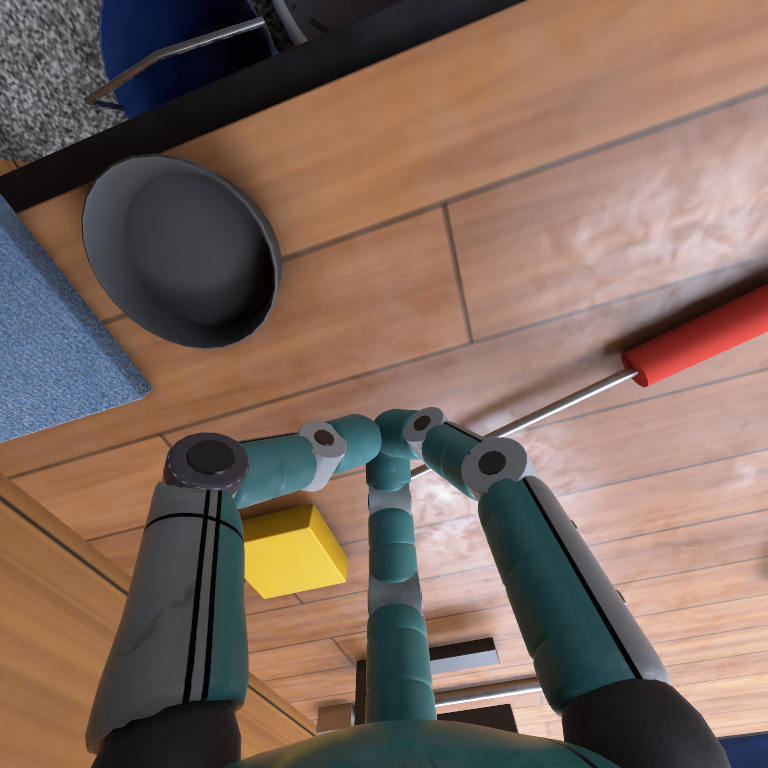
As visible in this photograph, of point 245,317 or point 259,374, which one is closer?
point 245,317

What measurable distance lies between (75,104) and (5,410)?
1.093 m

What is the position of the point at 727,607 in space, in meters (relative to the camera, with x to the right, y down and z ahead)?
(0.587, 0.382, 0.572)

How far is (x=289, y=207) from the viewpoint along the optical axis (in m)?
0.250

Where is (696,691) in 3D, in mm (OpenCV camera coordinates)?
(712, 700, 762)

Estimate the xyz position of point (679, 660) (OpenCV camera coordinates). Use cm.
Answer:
(59.6, 55.8, 67.5)

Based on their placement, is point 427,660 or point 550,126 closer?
point 427,660

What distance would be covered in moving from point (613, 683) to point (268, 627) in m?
0.683

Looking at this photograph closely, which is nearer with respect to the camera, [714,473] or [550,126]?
[550,126]

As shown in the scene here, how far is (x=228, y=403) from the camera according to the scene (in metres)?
0.337

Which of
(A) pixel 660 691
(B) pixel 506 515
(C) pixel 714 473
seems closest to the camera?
(A) pixel 660 691

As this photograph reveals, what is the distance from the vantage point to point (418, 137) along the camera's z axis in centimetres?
23.1

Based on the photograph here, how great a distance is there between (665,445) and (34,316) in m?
0.622

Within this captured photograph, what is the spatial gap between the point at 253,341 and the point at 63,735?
974 mm

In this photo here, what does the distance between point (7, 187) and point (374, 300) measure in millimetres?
333

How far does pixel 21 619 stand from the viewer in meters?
0.654

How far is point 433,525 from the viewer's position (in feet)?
1.448

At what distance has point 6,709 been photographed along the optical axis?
603 mm

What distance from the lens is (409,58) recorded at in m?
0.210

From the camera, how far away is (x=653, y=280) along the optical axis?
0.285m

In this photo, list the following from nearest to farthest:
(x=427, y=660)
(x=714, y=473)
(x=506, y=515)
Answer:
1. (x=506, y=515)
2. (x=427, y=660)
3. (x=714, y=473)

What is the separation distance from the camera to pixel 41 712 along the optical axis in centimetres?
64.5

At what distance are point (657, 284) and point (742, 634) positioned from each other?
2.558ft
